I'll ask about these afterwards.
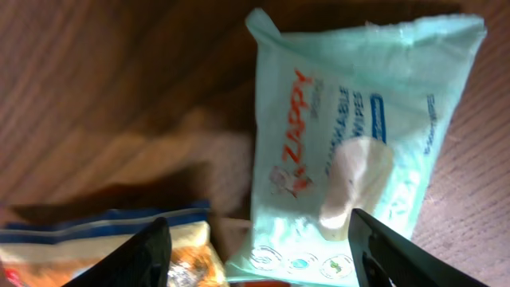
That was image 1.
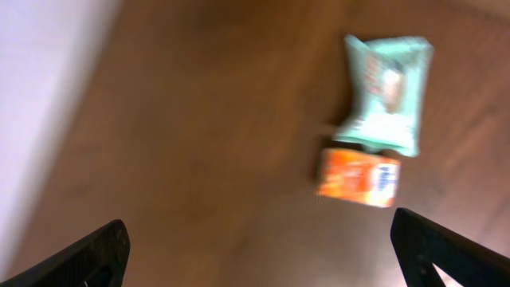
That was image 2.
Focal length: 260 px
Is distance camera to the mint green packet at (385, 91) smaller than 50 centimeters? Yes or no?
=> yes
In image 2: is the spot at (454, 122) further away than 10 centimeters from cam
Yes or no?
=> yes
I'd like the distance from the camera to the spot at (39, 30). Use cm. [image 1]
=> roughly 12.6 centimeters
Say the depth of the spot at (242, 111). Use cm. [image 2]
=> roughly 34.3 centimeters
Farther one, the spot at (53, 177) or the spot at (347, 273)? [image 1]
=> the spot at (53, 177)
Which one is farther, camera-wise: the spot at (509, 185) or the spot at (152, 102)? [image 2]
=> the spot at (152, 102)
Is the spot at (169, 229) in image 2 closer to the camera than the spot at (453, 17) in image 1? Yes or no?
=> no
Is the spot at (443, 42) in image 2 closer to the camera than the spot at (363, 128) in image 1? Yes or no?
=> no
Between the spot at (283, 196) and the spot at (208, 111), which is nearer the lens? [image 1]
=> the spot at (283, 196)
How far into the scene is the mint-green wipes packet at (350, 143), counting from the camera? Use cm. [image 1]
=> roughly 9.2 centimeters
